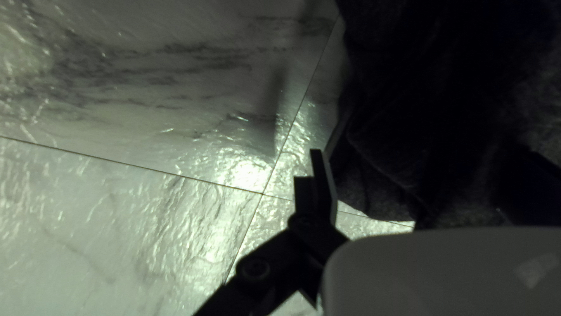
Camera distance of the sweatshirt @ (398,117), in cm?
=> 13.6 cm, roughly.
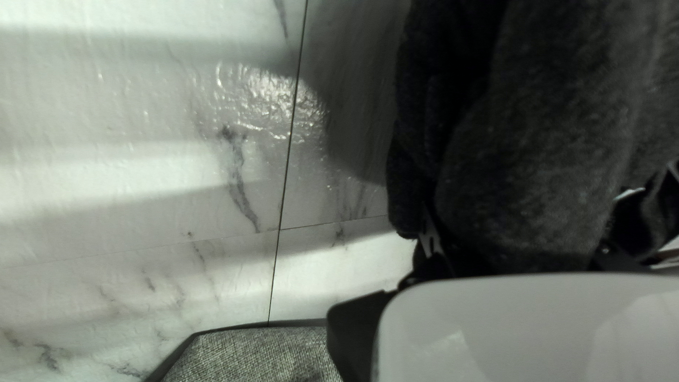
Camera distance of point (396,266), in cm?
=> 28.8 cm, roughly.
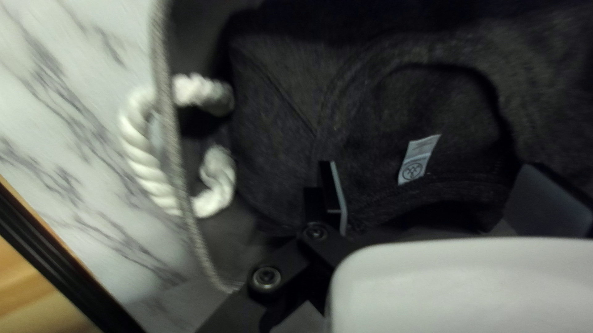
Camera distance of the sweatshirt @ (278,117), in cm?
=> 19.1 cm, roughly.
